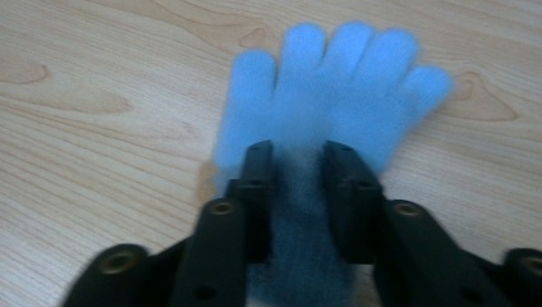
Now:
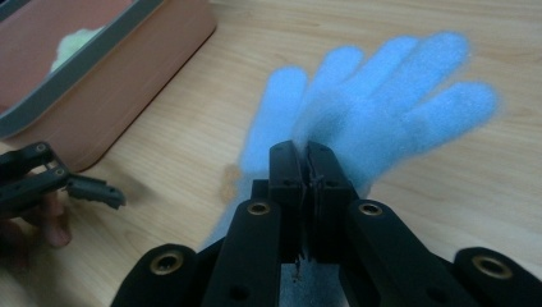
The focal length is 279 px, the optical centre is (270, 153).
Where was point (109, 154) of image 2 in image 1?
out of view
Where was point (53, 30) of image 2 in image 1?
out of view
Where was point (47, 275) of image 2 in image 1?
out of view
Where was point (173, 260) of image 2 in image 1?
on the gripper
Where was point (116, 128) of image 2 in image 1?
out of view
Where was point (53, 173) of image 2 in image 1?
moved
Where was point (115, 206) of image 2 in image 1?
moved
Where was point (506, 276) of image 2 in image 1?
on the gripper
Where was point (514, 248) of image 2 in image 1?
out of view
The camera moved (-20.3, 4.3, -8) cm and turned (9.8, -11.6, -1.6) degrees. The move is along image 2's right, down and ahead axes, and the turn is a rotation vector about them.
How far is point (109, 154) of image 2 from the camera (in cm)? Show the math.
Match in image 1: out of view, so can't triangulate
Depth ≈ 28.0 cm
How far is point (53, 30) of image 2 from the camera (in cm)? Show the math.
Match in image 1: out of view, so can't triangulate
Depth ≈ 34.9 cm
